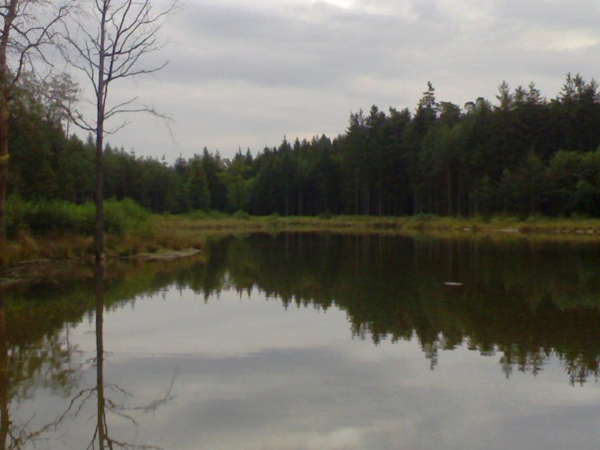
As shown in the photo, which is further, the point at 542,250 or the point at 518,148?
the point at 518,148

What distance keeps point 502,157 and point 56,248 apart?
56457 mm

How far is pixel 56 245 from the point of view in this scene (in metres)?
28.0

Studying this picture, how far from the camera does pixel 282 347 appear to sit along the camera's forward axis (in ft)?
37.3

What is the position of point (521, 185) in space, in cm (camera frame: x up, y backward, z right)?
(348, -6962, 1916)

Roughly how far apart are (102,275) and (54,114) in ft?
51.0

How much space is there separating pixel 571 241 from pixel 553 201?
25.6 metres

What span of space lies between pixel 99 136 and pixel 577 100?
213ft

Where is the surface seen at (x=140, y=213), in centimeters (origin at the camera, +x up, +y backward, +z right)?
(55, -3647, -753)

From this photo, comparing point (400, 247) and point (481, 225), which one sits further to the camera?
point (481, 225)

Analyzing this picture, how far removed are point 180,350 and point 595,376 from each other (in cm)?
548

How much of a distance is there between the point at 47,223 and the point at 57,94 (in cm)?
828

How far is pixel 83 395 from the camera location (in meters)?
8.45

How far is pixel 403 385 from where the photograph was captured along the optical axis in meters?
8.84

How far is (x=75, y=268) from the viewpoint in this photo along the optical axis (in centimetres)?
2571

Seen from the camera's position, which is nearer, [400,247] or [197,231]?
[400,247]

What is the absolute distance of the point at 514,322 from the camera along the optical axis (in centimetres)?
1344

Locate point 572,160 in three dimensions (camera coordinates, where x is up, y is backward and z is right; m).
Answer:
(5.70, -70.00, 23.67)

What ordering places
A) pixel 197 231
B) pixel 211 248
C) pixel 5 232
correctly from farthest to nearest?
pixel 197 231 > pixel 211 248 > pixel 5 232

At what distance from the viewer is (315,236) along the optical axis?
59.8 meters

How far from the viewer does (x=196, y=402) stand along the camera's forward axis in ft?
26.7

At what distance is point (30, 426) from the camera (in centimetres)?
714

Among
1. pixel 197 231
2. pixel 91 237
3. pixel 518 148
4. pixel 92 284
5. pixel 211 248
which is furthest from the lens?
pixel 518 148
